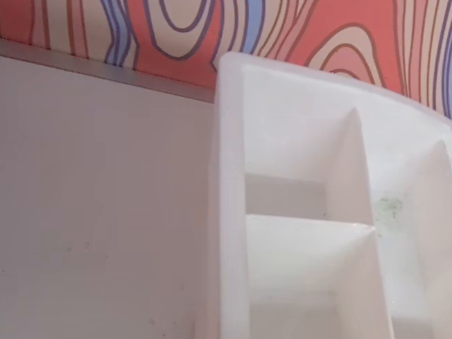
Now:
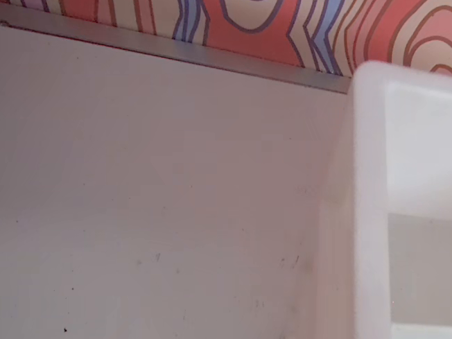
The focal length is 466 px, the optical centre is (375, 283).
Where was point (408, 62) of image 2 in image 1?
hidden
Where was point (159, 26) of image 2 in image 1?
[92, 51]
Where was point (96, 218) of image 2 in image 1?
[27, 210]
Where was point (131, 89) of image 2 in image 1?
[64, 102]
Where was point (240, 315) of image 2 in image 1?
[165, 296]
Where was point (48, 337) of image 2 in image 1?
out of view
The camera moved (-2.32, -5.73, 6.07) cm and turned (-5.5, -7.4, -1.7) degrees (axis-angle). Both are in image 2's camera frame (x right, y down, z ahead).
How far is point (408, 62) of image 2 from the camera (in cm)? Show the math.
In image 1: hidden, so can't triangulate
Estimated depth ≈ 48.3 cm
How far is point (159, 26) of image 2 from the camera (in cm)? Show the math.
In image 1: (92, 51)
Lens distortion: small, but non-square pixels can throw off triangulation
Estimated depth ≈ 44.3 cm
